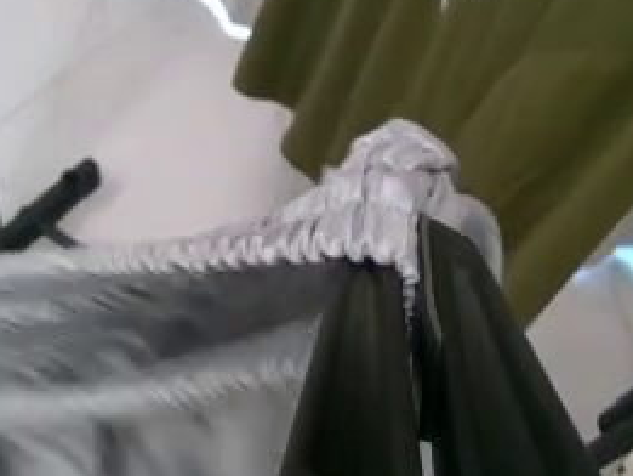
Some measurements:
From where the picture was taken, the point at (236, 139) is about 134cm away.
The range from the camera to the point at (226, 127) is 135cm.
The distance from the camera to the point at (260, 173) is 131cm.
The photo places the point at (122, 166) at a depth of 125cm.
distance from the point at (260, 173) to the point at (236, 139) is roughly 8cm
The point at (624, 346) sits 130cm from the camera.
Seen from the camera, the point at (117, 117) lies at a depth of 130cm.
